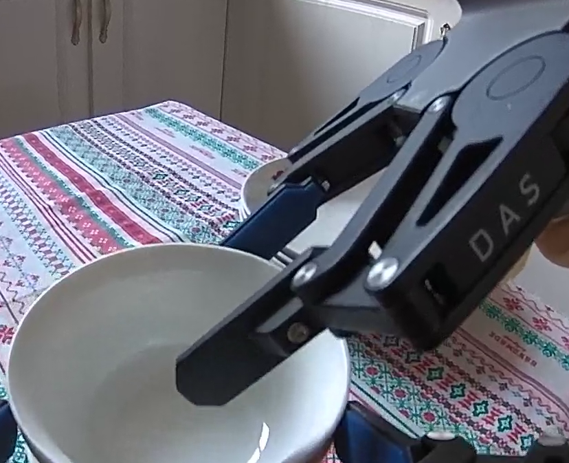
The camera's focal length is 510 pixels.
Estimate how far from the lens the spot at pixel <548, 285> is.
A: 84.3 cm B: 138.0 cm
A
Where along the depth axis is the spot at pixel <565, 349>, counting from the camera?
A: 11.3 cm B: 33.0 cm C: 16.2 cm D: 23.1 cm
B
does the spot at pixel <88, 342> exceed 9 cm in distance from the camera
A: No B: Yes
B
Find the distance between the spot at pixel <60, 404> and the camera.
A: 14.7 cm B: 27.1 cm C: 4.3 cm D: 7.9 cm
A
The spot at pixel <384, 46> — depth?
A: 94.8 cm B: 143.1 cm
A
What's the camera depth reading for the spot at pixel <335, 274>?
A: 10.8 cm B: 20.7 cm
A
Give me the depth of the spot at pixel <308, 172>.
A: 20.0 cm B: 9.2 cm
A
